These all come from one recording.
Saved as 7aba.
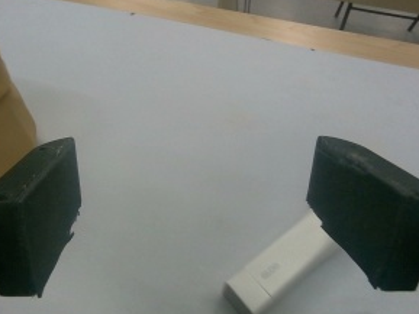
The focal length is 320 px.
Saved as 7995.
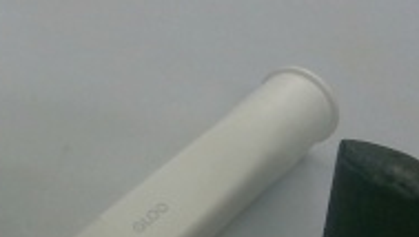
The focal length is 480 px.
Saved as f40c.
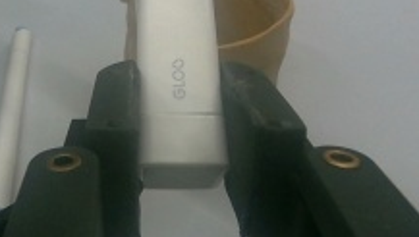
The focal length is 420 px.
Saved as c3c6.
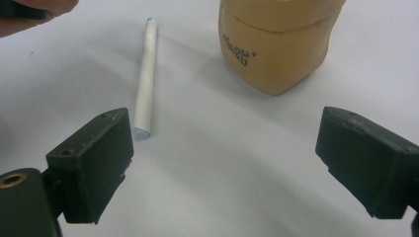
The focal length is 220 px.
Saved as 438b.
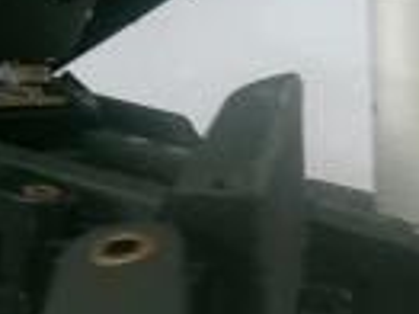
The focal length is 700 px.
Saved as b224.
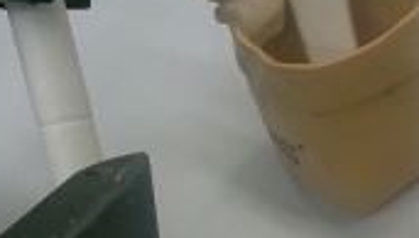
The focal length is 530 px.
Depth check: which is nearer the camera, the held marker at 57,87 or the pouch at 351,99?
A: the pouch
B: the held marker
B: the held marker
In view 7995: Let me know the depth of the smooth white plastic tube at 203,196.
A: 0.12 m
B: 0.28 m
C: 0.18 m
A: 0.12 m
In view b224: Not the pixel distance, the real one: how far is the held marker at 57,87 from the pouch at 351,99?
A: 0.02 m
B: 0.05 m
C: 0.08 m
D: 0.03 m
C: 0.08 m
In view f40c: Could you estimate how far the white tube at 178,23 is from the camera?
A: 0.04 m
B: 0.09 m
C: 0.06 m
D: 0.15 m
B: 0.09 m
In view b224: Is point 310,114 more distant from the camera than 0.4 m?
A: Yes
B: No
B: No
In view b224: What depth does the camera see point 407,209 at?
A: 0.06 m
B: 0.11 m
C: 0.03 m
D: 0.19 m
D: 0.19 m
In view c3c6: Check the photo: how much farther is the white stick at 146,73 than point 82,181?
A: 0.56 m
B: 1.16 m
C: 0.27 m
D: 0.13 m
D: 0.13 m
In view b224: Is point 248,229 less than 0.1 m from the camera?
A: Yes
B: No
B: No
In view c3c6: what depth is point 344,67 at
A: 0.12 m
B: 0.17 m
B: 0.17 m
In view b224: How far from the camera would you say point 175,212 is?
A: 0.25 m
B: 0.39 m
A: 0.25 m
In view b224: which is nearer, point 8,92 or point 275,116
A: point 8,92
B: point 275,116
B: point 275,116
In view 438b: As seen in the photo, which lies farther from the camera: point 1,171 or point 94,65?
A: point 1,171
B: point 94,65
B: point 94,65
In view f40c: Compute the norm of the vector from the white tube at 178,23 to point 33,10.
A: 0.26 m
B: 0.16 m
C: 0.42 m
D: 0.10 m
A: 0.26 m
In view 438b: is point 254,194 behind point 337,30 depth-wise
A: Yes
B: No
B: No
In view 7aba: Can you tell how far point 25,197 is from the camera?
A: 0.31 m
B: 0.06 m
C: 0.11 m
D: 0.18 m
B: 0.06 m
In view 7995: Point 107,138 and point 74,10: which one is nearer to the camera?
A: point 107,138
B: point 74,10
A: point 107,138
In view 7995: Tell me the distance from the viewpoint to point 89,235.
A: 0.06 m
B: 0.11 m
B: 0.11 m
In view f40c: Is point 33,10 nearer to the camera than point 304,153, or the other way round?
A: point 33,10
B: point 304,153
B: point 304,153
